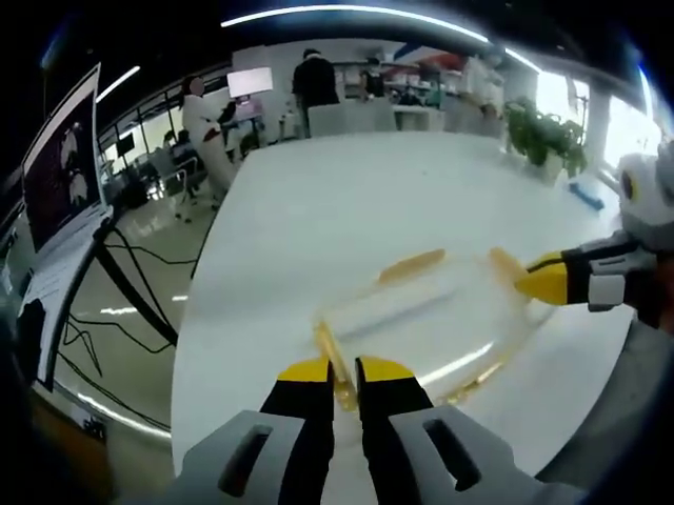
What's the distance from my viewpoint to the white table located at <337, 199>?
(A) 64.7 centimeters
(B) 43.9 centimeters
B
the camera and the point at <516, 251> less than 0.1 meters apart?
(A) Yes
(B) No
B
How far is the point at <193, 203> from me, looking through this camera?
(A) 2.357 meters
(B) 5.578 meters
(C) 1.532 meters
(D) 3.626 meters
A
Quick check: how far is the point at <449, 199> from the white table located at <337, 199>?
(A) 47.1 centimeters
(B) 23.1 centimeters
B
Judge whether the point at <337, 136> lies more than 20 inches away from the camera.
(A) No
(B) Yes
B
